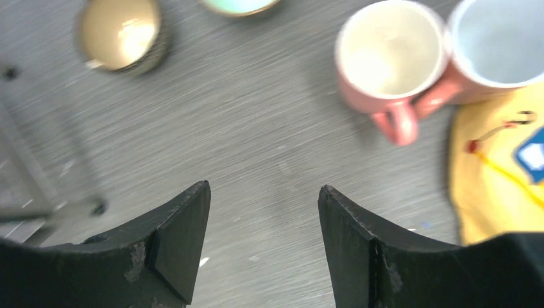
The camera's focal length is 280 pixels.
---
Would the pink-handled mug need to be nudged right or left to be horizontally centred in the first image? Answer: Left.
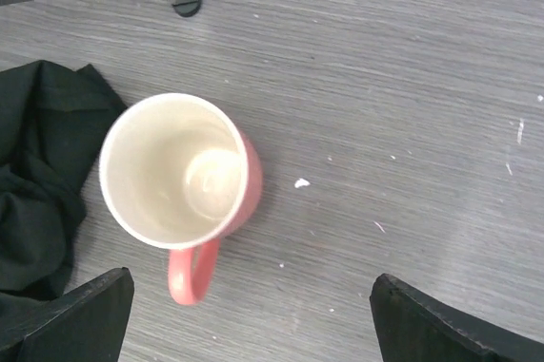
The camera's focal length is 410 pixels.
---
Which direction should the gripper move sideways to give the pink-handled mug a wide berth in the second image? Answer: Right.
